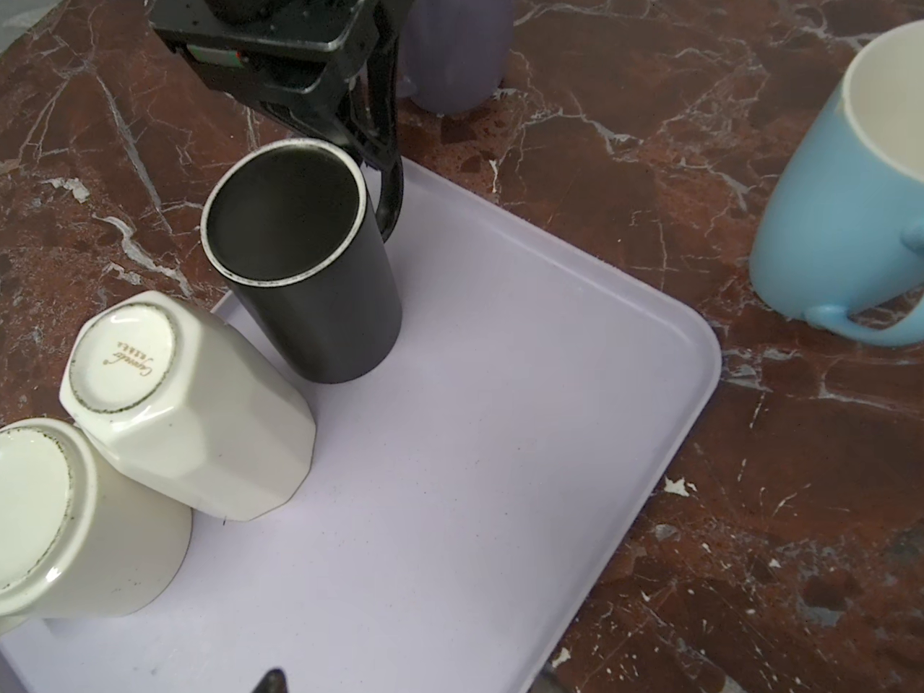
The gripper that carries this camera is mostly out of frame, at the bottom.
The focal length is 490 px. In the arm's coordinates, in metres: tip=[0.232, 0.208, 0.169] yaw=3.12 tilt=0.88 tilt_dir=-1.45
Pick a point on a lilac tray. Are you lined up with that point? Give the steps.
Lilac tray: at (478, 465)
Where the gripper would land if it went straight down: (462, 658)
Gap right in the image ~ 0.012 m
Gap up in the image ~ 0.090 m
Image right, in the arm's axes = (cos(yaw), sin(yaw)) = (cos(3.12), sin(3.12)) = (-1.000, 0.022)
Image up, in the arm's axes = (-sin(yaw), cos(yaw)) = (-0.022, -1.000)
Move = gap right * image right + gap up * image up = 0.012 * (-1.000, 0.022) + 0.090 * (-0.022, -1.000) = (-0.014, -0.090) m
Target = tip + move = (0.232, 0.208) + (-0.014, -0.090) = (0.218, 0.118) m
Distance to move = sqrt((-0.014)**2 + (-0.090)**2) = 0.091 m
Lined up (within 0.02 m)? 0.091 >= 0.02, so no
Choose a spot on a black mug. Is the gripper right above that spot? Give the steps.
Black mug: at (306, 277)
Where the gripper would land if it went straight down: (462, 658)
Gap right in the image ~ -0.057 m
Gap up in the image ~ 0.145 m
Image right, in the arm's axes = (cos(yaw), sin(yaw)) = (cos(3.12), sin(3.12)) = (-1.000, 0.022)
Image up, in the arm's axes = (-sin(yaw), cos(yaw)) = (-0.022, -1.000)
Move = gap right * image right + gap up * image up = -0.057 * (-1.000, 0.022) + 0.145 * (-0.022, -1.000) = (0.054, -0.146) m
Target = tip + move = (0.232, 0.208) + (0.054, -0.146) = (0.286, 0.062) m
Distance to move = sqrt(0.054**2 + (-0.146)**2) = 0.156 m
Lined up (within 0.02 m)? 0.156 >= 0.02, so no
